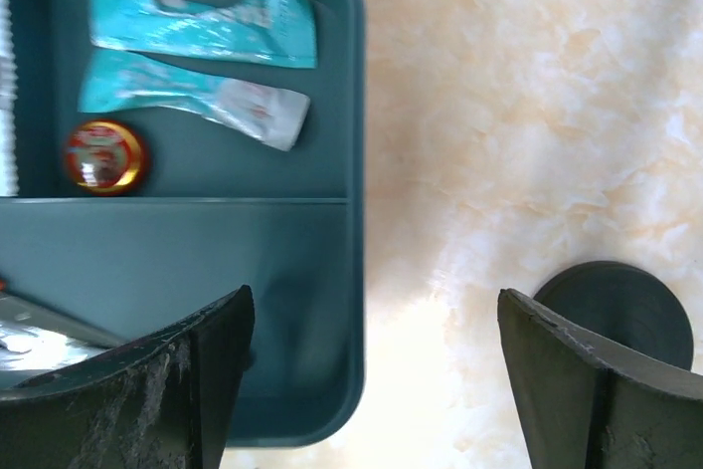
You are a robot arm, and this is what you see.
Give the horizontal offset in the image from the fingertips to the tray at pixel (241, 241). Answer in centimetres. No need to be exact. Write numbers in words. left five centimetres
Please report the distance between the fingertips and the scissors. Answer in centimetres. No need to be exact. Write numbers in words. fourteen centimetres
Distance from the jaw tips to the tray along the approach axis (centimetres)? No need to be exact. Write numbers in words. two centimetres
